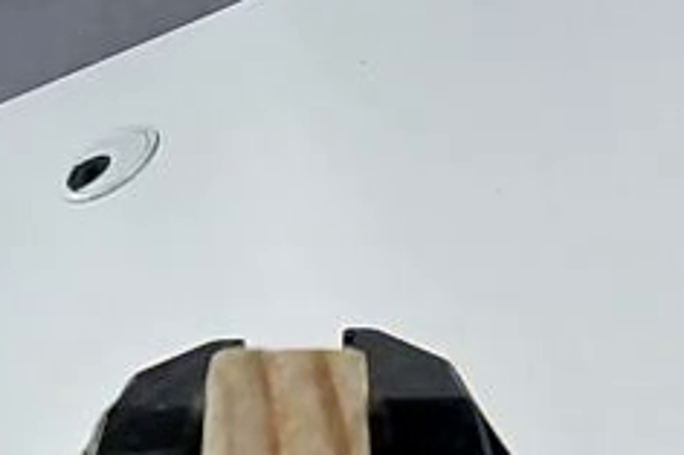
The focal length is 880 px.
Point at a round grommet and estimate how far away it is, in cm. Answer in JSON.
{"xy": [120, 155], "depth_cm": 45.9}
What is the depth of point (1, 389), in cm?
36.1
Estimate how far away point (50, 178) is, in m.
0.48
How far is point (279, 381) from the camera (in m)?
0.07
